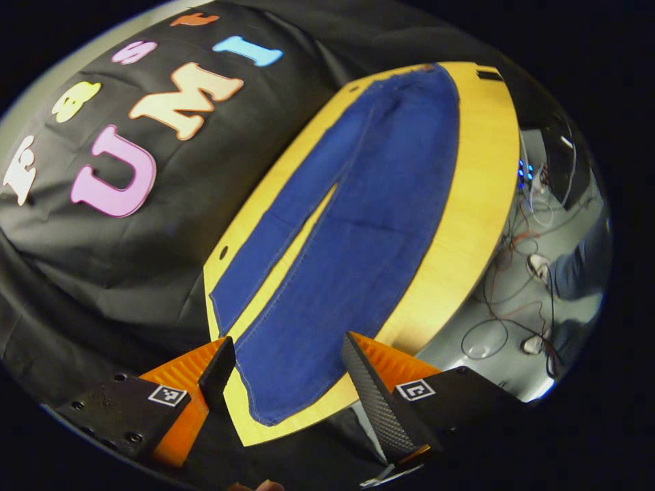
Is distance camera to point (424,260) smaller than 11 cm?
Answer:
No.
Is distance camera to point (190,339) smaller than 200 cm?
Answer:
Yes.
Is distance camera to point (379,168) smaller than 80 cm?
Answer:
Yes.
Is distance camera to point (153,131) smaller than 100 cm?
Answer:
Yes.
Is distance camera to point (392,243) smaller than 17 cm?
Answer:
No.
